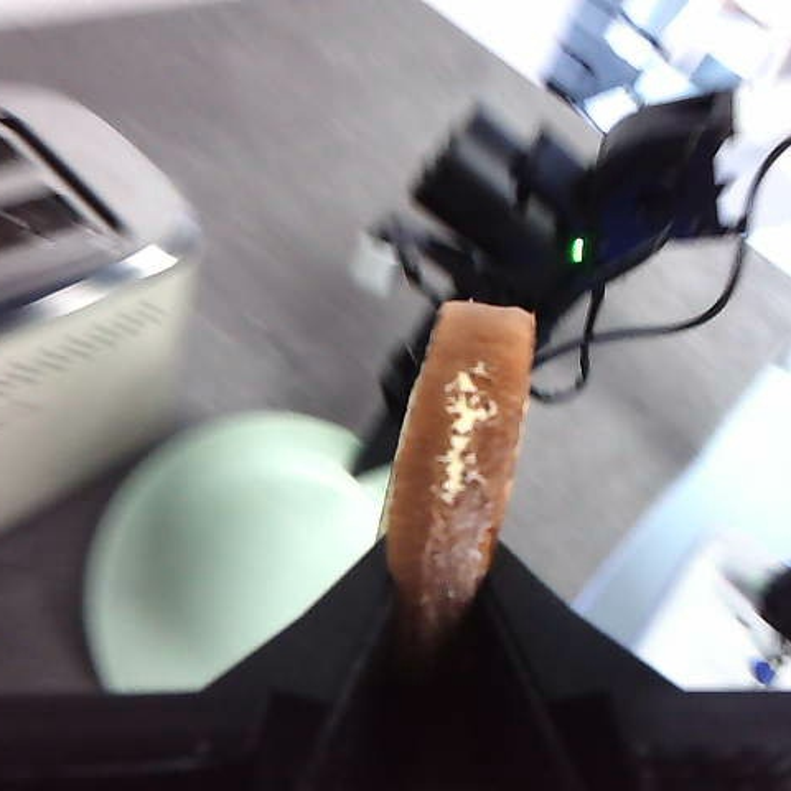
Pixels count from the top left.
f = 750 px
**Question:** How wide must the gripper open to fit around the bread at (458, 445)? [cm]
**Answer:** 1.6

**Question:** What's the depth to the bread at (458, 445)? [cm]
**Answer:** 9.9

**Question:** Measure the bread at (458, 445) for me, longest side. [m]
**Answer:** 0.054

